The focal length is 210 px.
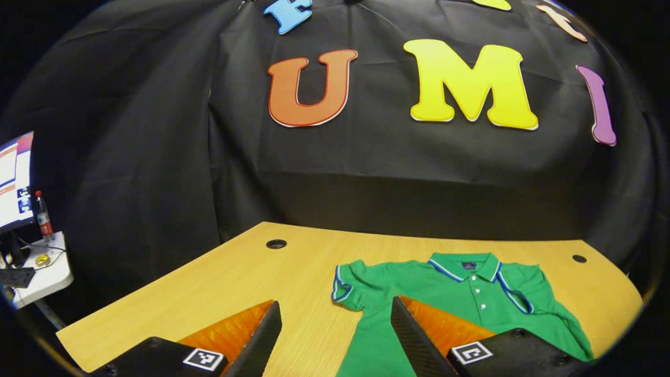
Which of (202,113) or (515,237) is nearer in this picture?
(515,237)

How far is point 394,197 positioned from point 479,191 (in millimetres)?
226

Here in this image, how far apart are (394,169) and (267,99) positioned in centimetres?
46.9

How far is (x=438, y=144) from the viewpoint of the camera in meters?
0.458

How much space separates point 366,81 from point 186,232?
808mm

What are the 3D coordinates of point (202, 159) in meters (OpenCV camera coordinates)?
(-0.487, -0.128, 0.657)

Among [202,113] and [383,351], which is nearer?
[383,351]

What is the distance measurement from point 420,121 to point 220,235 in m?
0.863

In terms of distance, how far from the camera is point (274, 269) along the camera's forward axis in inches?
14.89

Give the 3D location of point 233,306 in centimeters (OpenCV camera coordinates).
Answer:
(-16.6, 21.3, 25.9)

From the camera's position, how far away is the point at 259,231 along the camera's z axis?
1.859 ft

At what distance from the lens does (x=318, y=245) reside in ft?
1.605

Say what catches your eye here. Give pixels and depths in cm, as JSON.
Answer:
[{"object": "bench", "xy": [233, 288], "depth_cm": 30.5}, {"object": "green shirt", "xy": [476, 288], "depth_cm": 26.7}]

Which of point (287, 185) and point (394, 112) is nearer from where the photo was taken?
point (394, 112)

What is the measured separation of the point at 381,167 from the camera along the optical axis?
0.521 metres

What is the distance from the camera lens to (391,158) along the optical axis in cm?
50.8

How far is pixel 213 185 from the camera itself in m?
0.706

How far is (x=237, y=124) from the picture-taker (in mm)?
624
